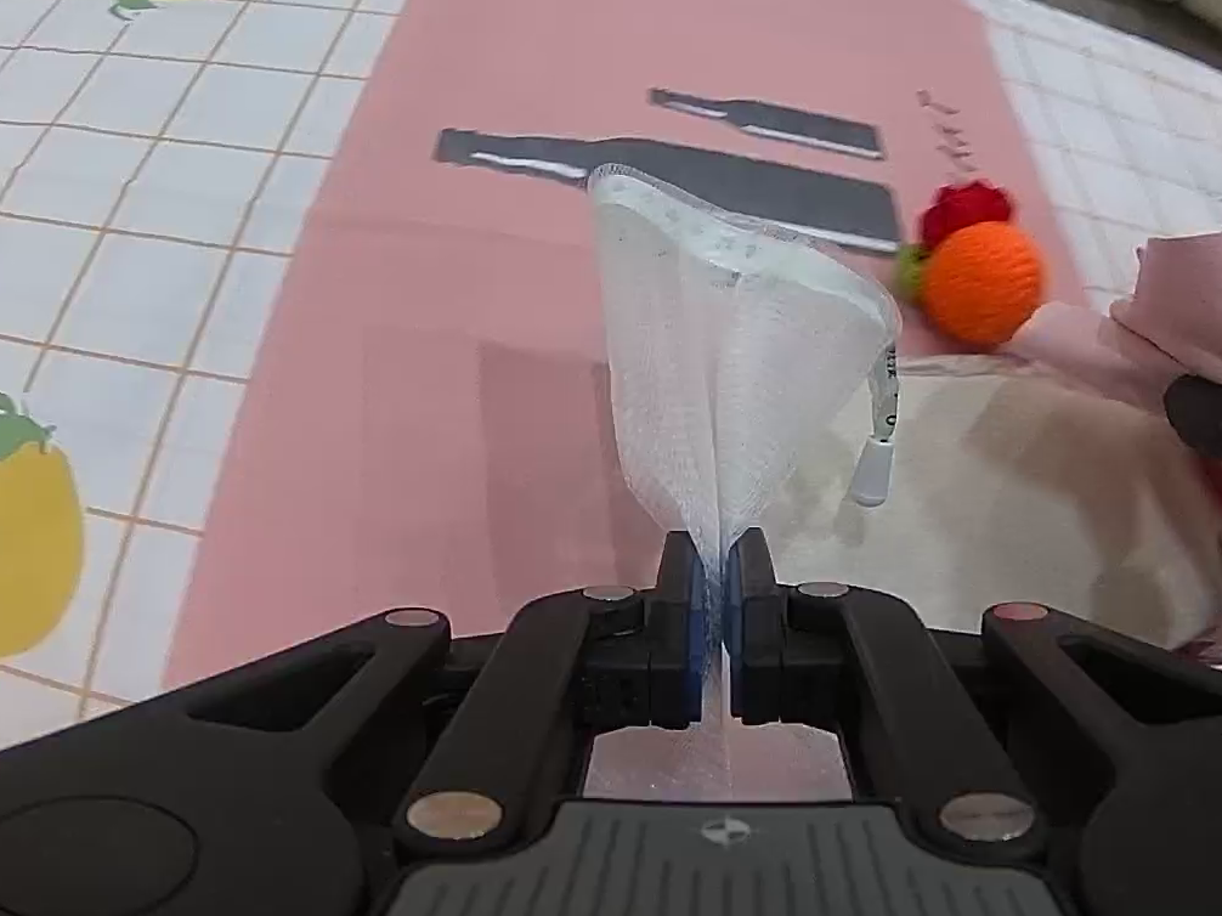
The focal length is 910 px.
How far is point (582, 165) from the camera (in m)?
0.32
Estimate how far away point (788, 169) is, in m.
0.34
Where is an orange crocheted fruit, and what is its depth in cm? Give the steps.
Position in the image: (986, 273)
Endpoints: (940, 328), (1025, 235)
Apparent span = sqrt((1025 - 940)**2 + (328 - 235)**2) = 126 px
Real span ~ 4.3 cm
Depth = focal length * real span / apparent span = 910 * 4.3 / 126 = 31.1 cm
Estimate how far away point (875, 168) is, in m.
0.36
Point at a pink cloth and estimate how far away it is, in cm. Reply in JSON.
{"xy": [1195, 311], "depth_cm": 18.4}
